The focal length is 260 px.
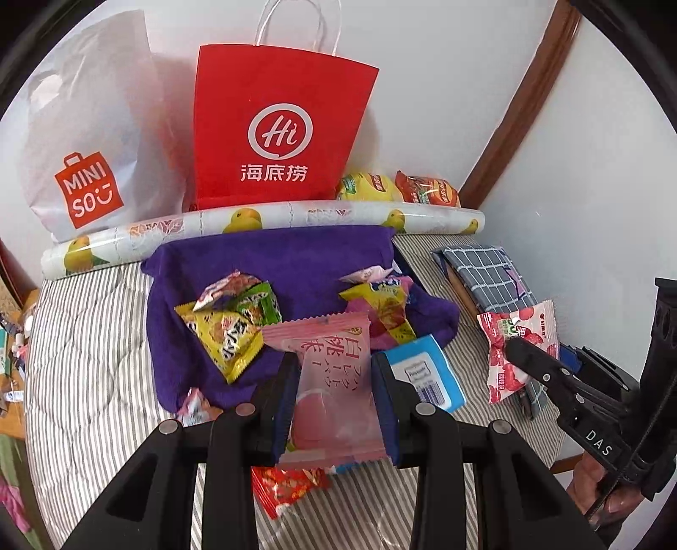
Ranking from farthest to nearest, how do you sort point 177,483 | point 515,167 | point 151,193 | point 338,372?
point 515,167
point 151,193
point 338,372
point 177,483

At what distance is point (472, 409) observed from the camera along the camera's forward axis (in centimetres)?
28.9

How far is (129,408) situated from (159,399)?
63mm

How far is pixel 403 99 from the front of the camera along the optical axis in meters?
0.389

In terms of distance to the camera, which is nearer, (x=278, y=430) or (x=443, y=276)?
(x=278, y=430)

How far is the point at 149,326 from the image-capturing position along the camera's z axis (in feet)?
0.681

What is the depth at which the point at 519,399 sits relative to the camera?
0.310 m

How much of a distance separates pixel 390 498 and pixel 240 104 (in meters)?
0.465

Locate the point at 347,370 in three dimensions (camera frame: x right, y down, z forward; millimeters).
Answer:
(6, 32, 106)

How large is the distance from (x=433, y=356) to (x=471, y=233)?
16.89 inches

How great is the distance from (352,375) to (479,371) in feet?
1.042

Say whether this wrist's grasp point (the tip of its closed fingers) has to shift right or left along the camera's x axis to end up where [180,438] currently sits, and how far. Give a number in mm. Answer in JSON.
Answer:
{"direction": "left", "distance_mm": 46}

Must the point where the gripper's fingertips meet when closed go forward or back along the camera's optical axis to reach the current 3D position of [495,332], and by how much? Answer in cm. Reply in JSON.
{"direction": "forward", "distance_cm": 2.6}

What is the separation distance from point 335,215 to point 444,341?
0.766 ft

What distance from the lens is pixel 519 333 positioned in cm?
15.3

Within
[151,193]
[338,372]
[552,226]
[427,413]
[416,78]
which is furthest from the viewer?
[552,226]

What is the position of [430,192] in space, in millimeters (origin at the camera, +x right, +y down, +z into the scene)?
(224, -235, 539)

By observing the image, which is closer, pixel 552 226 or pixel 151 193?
pixel 151 193

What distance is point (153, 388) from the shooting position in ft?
0.687

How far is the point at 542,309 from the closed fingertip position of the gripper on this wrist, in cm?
16.0

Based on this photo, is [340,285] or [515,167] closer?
[340,285]

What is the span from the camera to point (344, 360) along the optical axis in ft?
0.354

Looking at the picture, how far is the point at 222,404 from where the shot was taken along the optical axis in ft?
0.631

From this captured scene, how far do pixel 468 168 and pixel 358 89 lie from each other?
0.495 meters

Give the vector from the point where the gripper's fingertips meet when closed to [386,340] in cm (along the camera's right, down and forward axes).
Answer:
(6.2, 2.0, 16.8)

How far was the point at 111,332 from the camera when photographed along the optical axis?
222 mm

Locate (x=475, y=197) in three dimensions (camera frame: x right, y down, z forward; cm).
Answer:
(41.9, -28.3, 64.6)
